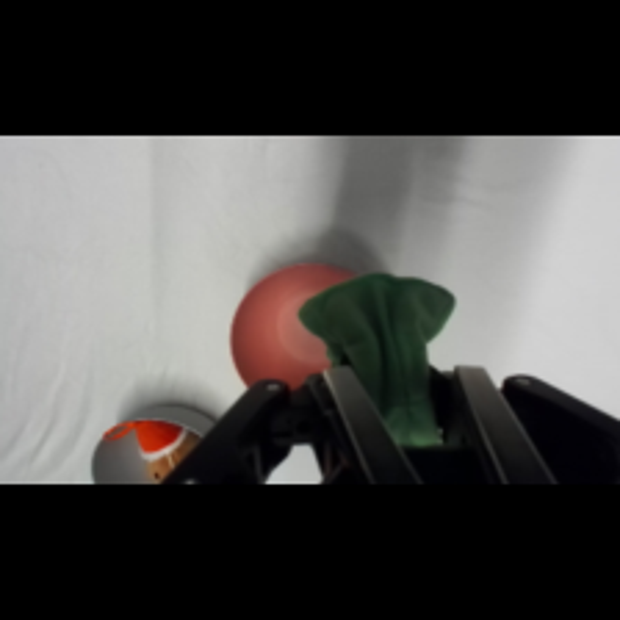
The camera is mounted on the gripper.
Which one is more distant from the lens: the surface at <53, 341> or the surface at <422, 402>?
=> The surface at <53, 341>.
What is the depth value of the surface at <386, 308> (cm)?
=> 14.0 cm.
Tell me which of the surface at <538, 170> and the surface at <197, 339> is more distant from the lens.
=> The surface at <197, 339>.
Measure how far the surface at <386, 308> and the surface at <197, 339> are from each other. In cm, please.
=> 32.5 cm.
Can you tell how far the surface at <588, 164> is from the camera (cm)?
=> 33.5 cm.
how far away is the surface at <73, 469> from the camera in this shot
In cm, please.
=> 48.3 cm.
How far are the surface at <53, 341> and the surface at <588, 164> from each other (cm)?
=> 63.9 cm.
